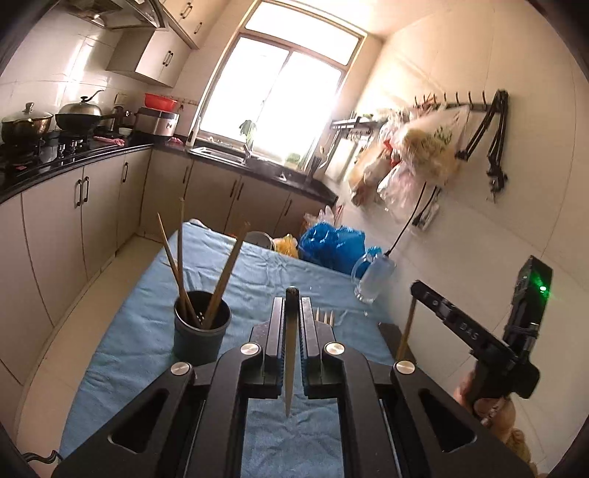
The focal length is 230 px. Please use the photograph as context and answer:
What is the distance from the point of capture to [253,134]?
1.679 m

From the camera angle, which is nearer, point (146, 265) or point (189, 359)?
point (189, 359)

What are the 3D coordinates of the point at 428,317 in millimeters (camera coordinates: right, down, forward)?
(456, 239, 633)

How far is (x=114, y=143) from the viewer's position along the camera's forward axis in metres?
0.909

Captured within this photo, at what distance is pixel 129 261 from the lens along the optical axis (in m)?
1.291

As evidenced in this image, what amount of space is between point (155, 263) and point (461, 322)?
0.539 meters

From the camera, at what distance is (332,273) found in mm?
788

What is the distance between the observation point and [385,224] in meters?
1.016

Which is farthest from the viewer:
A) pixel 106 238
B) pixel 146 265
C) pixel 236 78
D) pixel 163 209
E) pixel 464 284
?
pixel 236 78

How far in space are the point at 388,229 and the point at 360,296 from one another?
1.383 feet

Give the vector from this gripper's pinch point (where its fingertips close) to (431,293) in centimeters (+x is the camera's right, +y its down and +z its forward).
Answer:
(14.7, 1.5, 7.3)

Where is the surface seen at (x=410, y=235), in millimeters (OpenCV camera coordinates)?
(483, -44, 835)

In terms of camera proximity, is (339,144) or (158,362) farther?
(339,144)

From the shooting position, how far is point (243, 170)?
1.471 metres

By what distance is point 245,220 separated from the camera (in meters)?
1.647

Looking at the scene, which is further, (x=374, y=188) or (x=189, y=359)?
(x=374, y=188)

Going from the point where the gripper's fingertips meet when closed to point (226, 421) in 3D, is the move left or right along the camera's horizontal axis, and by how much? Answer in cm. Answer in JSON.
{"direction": "left", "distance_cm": 1.7}

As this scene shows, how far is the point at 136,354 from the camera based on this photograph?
0.826 feet

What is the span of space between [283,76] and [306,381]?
231.3 centimetres

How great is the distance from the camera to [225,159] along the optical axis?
5.010 feet

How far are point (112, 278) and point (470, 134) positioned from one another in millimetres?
1972

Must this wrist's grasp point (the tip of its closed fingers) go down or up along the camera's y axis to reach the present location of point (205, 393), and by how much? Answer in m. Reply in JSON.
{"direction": "down", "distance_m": 0.017}

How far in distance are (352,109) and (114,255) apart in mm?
2341

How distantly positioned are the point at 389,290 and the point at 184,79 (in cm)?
228.8

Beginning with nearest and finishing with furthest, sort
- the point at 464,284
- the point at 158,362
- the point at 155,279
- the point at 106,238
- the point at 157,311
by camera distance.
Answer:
the point at 158,362
the point at 157,311
the point at 155,279
the point at 464,284
the point at 106,238

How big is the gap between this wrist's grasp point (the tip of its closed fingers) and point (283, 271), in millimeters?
529

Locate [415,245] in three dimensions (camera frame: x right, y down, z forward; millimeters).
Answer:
(480, -2, 794)
